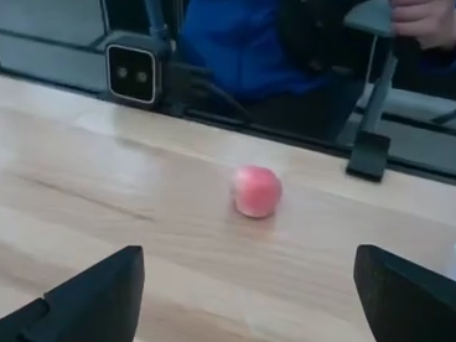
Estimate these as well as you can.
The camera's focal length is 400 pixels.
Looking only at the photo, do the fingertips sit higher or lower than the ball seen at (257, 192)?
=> lower
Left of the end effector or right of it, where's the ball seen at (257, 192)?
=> right
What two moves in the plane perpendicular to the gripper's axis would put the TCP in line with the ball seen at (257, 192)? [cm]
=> right: 1.3, down: 2.2
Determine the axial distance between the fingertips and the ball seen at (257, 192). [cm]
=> 12.4
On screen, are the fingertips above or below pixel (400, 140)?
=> below
